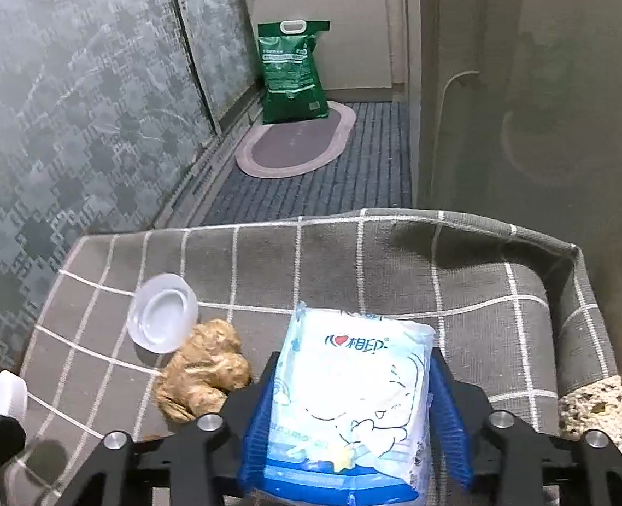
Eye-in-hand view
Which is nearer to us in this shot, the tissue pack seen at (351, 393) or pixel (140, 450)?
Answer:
pixel (140, 450)
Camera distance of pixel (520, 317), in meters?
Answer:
0.109 meters
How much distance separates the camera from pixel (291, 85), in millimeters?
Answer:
1164 millimeters
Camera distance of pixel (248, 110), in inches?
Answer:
48.8 inches
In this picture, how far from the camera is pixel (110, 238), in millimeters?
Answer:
194 millimeters
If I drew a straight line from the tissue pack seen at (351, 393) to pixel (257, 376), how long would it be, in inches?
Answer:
2.1 inches
